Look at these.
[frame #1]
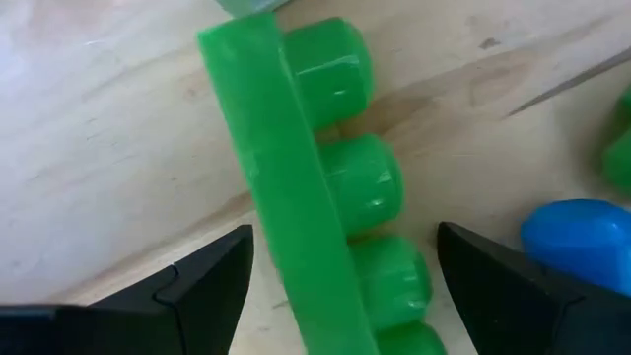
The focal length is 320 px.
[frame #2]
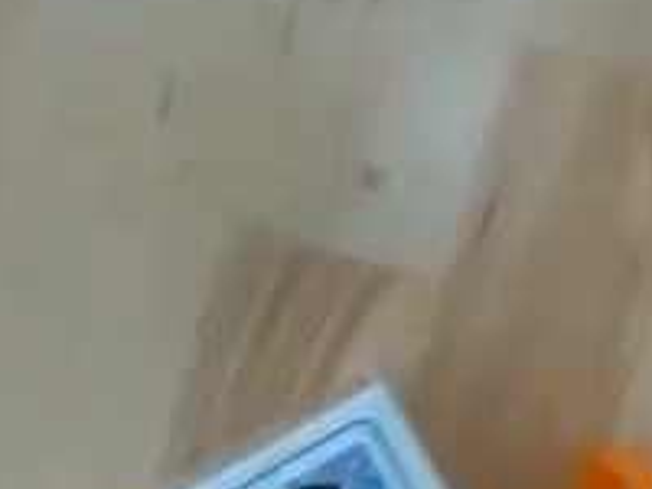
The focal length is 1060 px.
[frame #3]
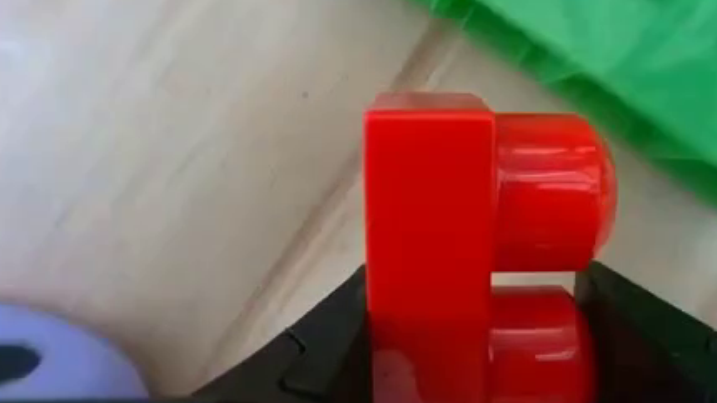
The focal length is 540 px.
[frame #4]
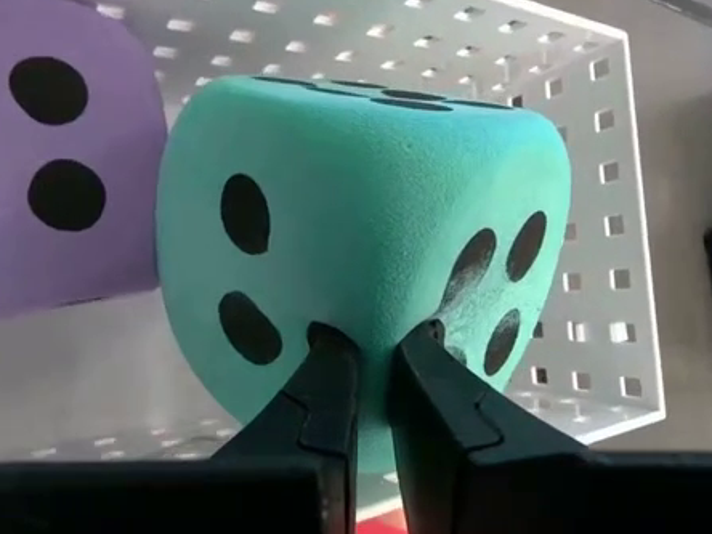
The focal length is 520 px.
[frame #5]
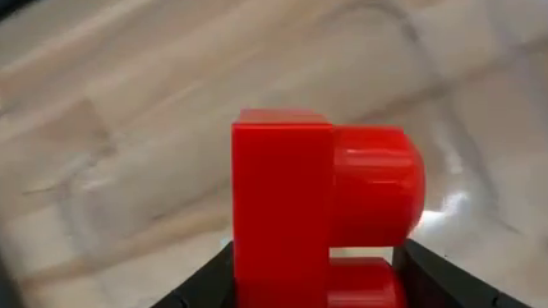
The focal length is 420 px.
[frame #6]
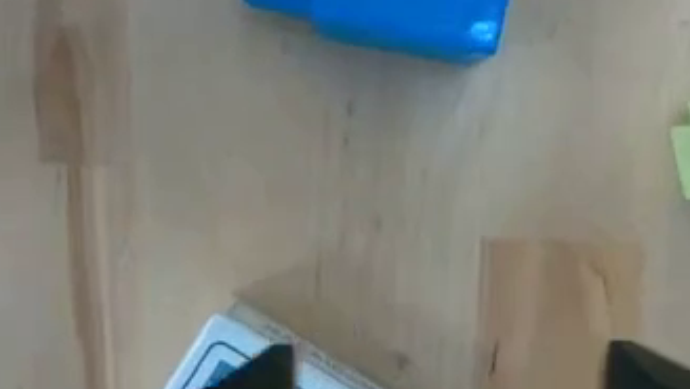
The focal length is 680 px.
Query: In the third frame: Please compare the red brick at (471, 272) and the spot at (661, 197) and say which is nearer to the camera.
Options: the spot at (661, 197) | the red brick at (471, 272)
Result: the red brick at (471, 272)
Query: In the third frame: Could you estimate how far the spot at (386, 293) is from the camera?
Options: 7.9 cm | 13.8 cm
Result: 7.9 cm
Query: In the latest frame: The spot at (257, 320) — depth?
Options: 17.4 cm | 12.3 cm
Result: 17.4 cm
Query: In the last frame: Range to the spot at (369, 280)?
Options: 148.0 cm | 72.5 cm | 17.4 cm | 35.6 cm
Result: 17.4 cm
